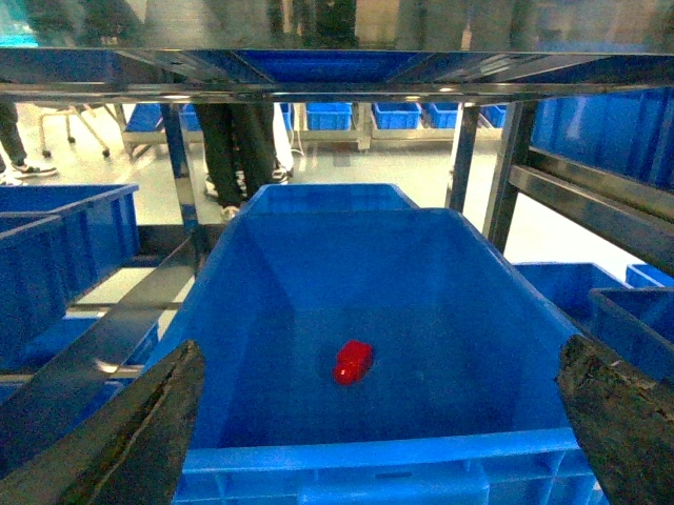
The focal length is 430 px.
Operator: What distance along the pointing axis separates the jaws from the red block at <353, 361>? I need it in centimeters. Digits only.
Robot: 32.0
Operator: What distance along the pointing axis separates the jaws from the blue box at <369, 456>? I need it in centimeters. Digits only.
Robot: 6.9
